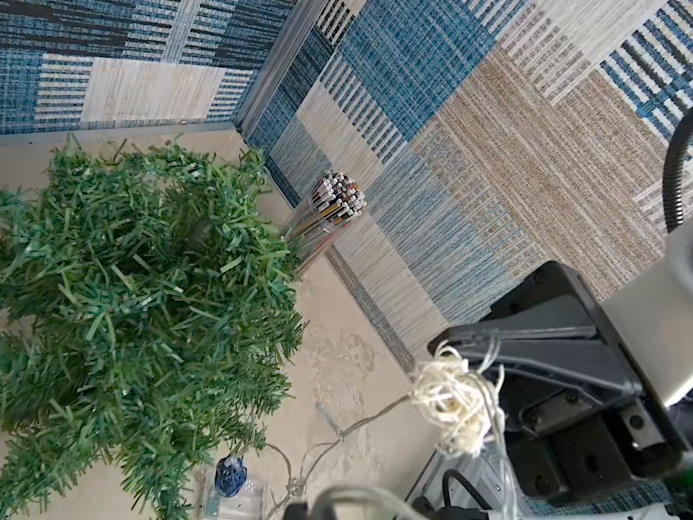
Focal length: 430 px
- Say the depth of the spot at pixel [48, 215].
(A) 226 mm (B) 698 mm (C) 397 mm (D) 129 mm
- (A)
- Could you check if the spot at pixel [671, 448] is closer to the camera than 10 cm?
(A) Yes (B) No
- (B)
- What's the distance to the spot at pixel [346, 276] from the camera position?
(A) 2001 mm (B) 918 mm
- (B)
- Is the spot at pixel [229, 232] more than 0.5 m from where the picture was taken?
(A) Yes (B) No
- (B)
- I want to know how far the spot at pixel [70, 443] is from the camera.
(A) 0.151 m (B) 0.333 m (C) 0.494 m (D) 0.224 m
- (D)
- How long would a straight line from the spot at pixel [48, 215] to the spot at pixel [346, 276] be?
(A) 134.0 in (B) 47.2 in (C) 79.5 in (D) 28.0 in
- (D)
